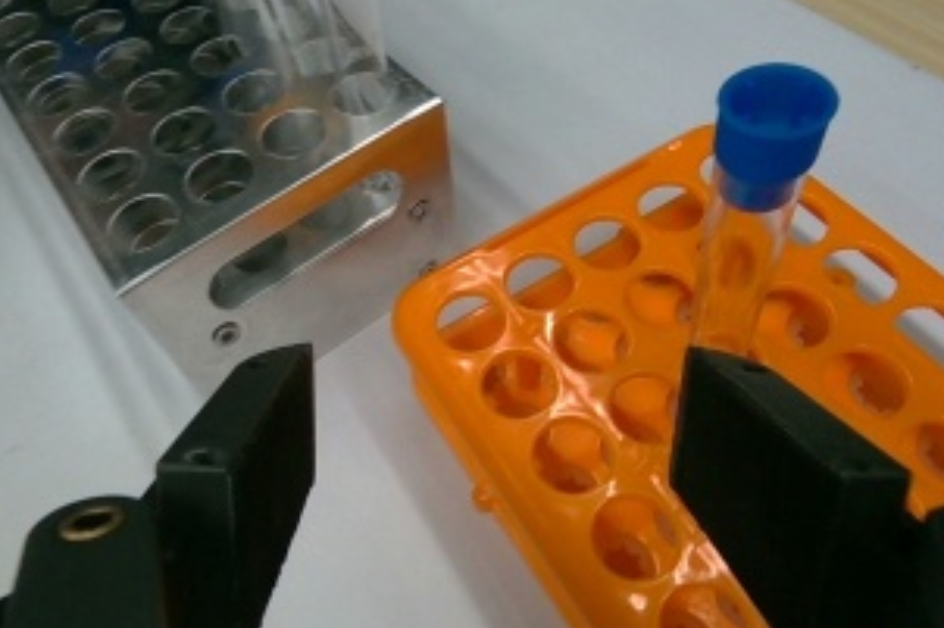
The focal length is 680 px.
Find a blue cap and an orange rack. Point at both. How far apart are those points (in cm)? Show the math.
Blue cap: pixel (776, 98), depth ~ 10.2 cm
Orange rack: pixel (542, 326), depth ~ 17.6 cm
Gap in the image plane ~ 4.0 cm
Depth gap = 17.6 - 10.2 = 7.4 cm
Distance = sqrt(gap in the image plane**2 + depth gap**2) = sqrt(4.0**2 + 7.4**2) = 8.4 cm
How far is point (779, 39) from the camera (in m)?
0.292
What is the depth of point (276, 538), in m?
0.083
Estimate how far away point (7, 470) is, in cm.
23.0
